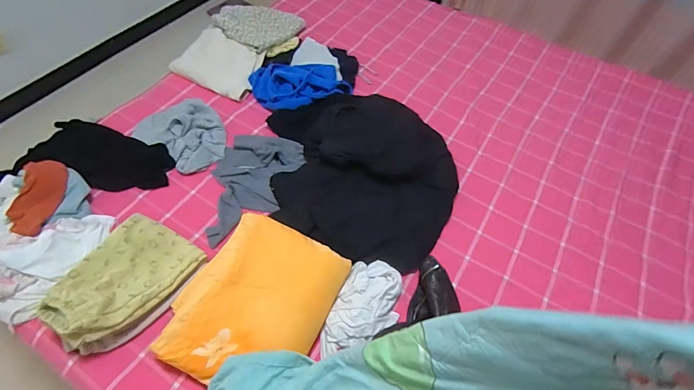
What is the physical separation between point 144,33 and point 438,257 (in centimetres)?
211.8

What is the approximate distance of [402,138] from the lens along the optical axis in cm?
102.0

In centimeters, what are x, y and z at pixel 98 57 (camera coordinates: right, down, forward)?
(-130.2, -72.3, 197.6)

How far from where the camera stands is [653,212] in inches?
43.44

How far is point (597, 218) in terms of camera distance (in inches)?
42.58

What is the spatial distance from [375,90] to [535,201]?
0.65 meters

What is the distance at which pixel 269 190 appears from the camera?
1.05m

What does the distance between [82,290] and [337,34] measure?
3.953 ft

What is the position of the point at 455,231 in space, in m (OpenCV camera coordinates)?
(0.302, 0.102, 1.051)

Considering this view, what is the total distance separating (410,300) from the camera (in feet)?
3.04

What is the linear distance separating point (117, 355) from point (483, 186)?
1.03m

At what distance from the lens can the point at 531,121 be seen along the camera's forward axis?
127.9 centimetres

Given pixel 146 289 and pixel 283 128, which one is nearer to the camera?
pixel 146 289

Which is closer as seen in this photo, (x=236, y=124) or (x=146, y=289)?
(x=146, y=289)

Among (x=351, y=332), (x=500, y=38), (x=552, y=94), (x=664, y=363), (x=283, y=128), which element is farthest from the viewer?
(x=500, y=38)

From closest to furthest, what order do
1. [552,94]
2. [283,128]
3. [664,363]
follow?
[664,363] → [283,128] → [552,94]

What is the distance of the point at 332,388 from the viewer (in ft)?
2.04

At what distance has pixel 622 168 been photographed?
118.4 centimetres

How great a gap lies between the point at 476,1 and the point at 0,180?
2279 mm

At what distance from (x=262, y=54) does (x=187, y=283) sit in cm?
82.1

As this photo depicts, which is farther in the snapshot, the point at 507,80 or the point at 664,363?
the point at 507,80

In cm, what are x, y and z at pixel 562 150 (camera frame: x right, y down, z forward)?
(69.3, -14.3, 120.9)

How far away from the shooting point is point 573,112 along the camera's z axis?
130.6cm
